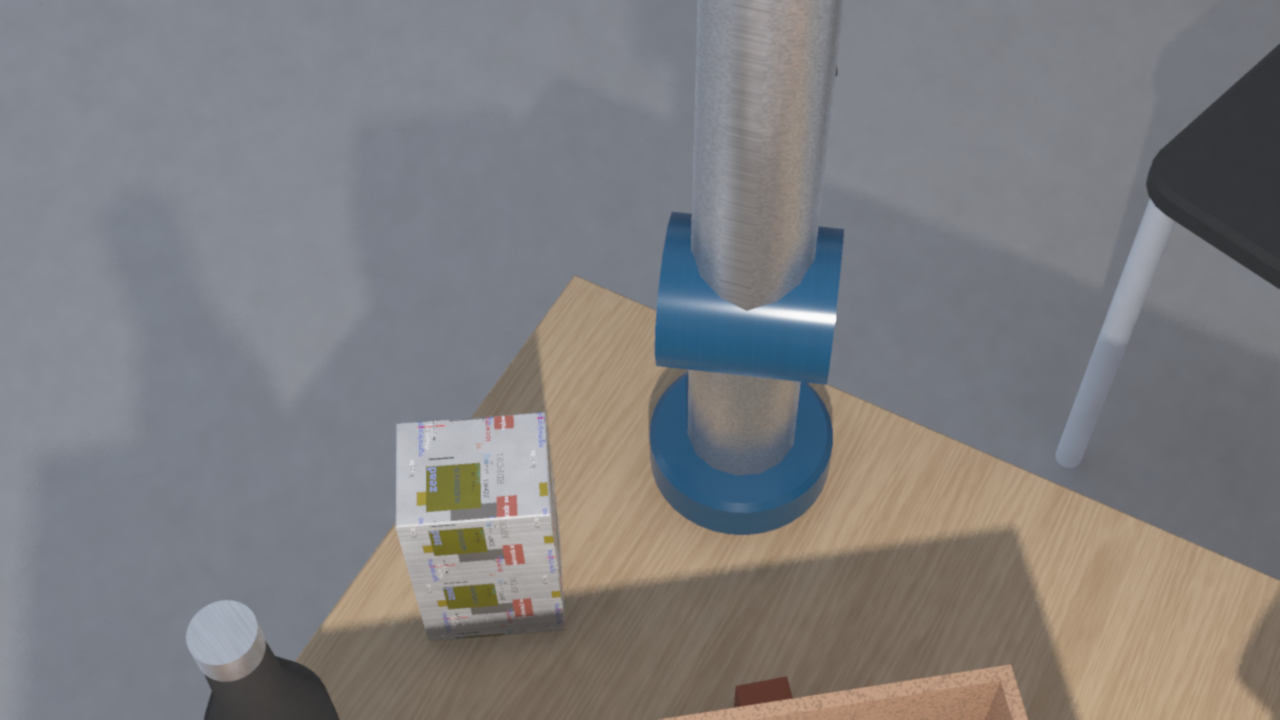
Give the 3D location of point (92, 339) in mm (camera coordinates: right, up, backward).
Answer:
(-638, 24, -1878)

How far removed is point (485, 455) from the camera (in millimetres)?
842

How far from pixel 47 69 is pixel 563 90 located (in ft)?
2.251

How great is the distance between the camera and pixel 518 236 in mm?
1955

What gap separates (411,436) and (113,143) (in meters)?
1.361

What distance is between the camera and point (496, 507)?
82.4cm

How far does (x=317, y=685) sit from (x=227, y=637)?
8.8 cm

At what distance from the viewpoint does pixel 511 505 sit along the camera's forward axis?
0.825 meters

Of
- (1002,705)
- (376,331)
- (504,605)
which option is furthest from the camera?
(376,331)

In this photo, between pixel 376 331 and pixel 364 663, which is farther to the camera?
pixel 376 331

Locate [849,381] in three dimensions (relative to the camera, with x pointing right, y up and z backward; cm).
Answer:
(23.7, -2.4, -182.5)

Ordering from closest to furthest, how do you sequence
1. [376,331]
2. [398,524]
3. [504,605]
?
[398,524] → [504,605] → [376,331]

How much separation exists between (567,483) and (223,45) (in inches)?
53.67

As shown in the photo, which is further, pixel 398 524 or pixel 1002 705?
pixel 398 524

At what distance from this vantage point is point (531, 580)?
2.882 ft

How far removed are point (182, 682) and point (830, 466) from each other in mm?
900

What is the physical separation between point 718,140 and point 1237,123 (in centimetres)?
84.3

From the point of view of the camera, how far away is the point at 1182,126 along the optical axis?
6.688 feet

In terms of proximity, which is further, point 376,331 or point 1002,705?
point 376,331

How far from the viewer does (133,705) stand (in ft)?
5.305

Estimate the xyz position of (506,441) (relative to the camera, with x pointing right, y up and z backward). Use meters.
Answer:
(-0.070, -0.043, -0.847)

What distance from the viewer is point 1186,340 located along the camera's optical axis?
1850mm

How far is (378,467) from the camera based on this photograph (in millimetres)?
1771
